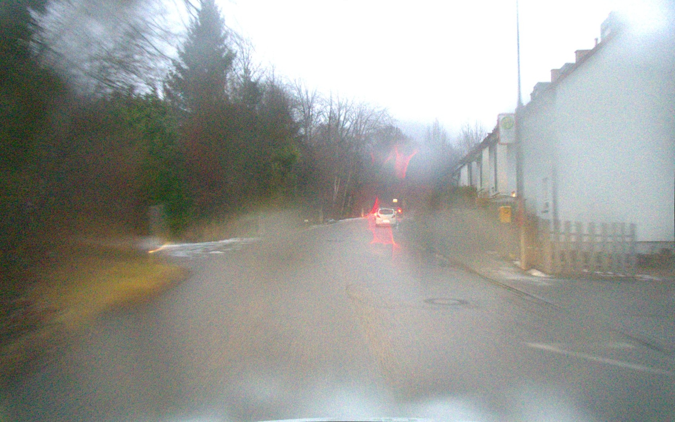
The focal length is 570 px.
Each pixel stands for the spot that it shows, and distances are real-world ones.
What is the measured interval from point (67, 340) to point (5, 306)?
2258 mm

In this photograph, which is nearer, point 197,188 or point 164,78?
point 164,78

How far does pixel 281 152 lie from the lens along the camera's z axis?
113 feet

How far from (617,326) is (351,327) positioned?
361 cm

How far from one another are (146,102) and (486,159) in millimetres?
27075

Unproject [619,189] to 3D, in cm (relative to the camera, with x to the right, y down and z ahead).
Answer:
(891, -54, 1830)

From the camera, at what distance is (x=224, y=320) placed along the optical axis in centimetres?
760

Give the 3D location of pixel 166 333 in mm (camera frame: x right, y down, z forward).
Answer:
(-2121, 1440, 6809)

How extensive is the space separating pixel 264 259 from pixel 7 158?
8571 millimetres

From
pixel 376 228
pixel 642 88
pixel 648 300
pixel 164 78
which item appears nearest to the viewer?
pixel 648 300

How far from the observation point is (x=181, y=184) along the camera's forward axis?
25514 mm

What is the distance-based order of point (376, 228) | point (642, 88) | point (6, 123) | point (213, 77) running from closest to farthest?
1. point (6, 123)
2. point (642, 88)
3. point (213, 77)
4. point (376, 228)

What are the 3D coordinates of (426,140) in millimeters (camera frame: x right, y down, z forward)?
(8377, -6380, 57059)

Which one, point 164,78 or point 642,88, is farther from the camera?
point 642,88

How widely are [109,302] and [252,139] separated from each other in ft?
61.5

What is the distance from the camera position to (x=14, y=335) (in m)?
7.44

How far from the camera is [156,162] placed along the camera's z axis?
24576 millimetres

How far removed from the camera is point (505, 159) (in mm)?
31160

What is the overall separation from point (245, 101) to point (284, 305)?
21587mm

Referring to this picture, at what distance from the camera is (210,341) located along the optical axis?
663 cm

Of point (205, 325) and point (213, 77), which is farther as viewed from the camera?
point (213, 77)

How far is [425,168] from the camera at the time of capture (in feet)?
187

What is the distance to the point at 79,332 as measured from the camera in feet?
22.5
